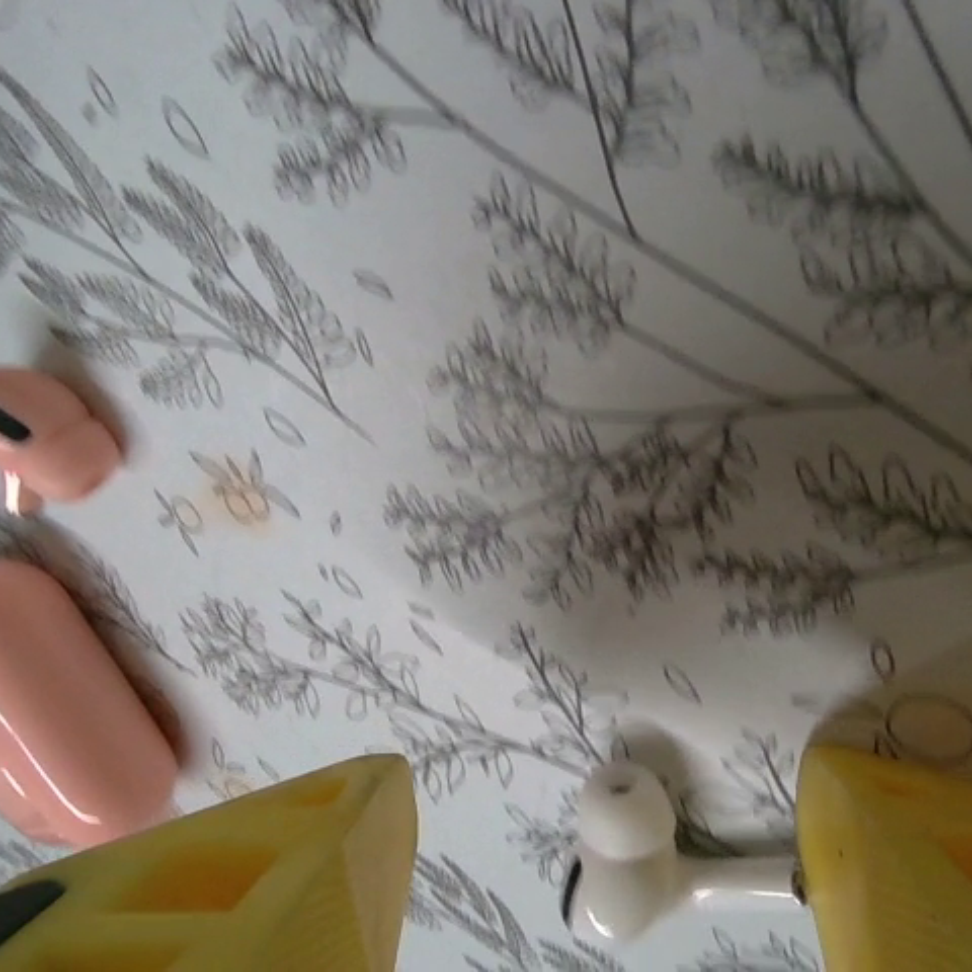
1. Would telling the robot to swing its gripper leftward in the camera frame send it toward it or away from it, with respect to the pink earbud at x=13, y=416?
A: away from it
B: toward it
B
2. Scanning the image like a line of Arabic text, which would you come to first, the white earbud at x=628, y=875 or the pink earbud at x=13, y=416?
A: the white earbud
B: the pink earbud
A
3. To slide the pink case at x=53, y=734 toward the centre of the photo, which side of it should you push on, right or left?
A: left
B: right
A
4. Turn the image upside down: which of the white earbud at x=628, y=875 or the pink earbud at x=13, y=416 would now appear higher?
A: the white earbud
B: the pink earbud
A
